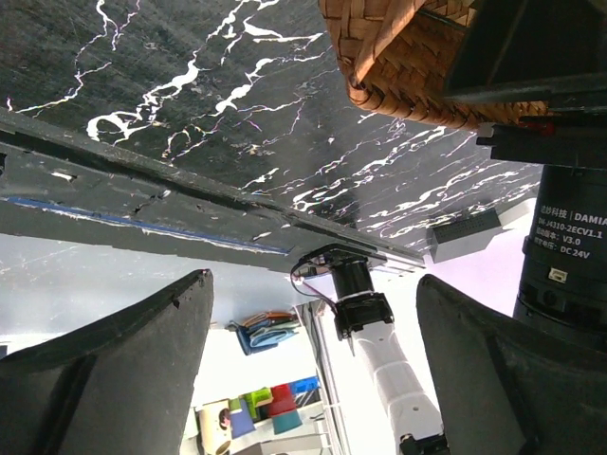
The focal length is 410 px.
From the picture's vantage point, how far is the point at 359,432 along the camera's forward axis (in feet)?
3.069

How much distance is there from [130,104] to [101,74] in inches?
1.07

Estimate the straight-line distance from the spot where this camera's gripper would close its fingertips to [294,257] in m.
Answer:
0.460

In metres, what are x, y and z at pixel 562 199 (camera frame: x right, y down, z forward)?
(0.101, -0.011, 0.155)

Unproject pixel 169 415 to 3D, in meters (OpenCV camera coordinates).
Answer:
(-0.035, 0.050, 0.108)

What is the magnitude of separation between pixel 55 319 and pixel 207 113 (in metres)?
0.542

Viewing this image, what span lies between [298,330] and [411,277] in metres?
0.330

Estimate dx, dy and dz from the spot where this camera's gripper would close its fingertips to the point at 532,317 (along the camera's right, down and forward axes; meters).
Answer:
(0.091, 0.018, 0.014)

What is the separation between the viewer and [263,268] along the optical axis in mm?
631

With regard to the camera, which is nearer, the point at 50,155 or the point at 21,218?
the point at 50,155

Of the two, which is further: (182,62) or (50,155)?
(50,155)

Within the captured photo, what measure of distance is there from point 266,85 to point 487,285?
719 millimetres

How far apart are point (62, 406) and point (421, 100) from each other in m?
0.157

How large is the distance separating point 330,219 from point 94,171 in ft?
0.885

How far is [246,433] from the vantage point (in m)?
2.795

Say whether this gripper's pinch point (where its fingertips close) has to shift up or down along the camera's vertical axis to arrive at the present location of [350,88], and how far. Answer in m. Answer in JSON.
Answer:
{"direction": "up", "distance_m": 0.069}

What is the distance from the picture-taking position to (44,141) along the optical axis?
10.45 inches

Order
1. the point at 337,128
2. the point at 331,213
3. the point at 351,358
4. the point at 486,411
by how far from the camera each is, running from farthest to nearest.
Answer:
1. the point at 351,358
2. the point at 331,213
3. the point at 337,128
4. the point at 486,411

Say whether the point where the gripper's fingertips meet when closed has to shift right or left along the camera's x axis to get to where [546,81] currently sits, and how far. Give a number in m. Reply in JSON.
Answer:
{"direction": "right", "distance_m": 0.070}

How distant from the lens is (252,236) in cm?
49.8

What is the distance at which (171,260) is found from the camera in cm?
50.2

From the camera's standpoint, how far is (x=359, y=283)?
0.654 metres

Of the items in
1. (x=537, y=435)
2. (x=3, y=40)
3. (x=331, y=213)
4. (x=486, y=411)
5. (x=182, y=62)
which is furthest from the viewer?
(x=331, y=213)

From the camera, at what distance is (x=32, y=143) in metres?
0.264

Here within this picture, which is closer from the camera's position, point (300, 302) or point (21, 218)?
point (21, 218)

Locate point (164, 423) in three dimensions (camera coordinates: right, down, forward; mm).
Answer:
(-35, 50, 105)

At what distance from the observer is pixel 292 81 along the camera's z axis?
25.3cm
